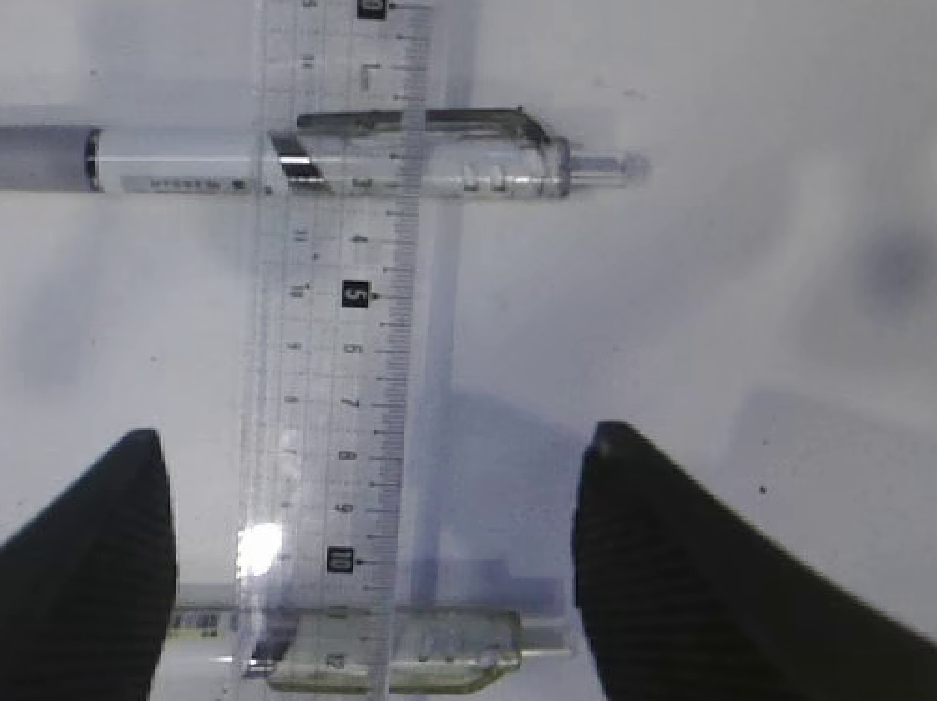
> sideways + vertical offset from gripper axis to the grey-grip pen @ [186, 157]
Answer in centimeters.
The gripper should go 3.1 centimeters left and 2.2 centimeters up.
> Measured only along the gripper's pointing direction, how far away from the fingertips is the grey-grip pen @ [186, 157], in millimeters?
The grey-grip pen @ [186, 157]: 57 millimeters.
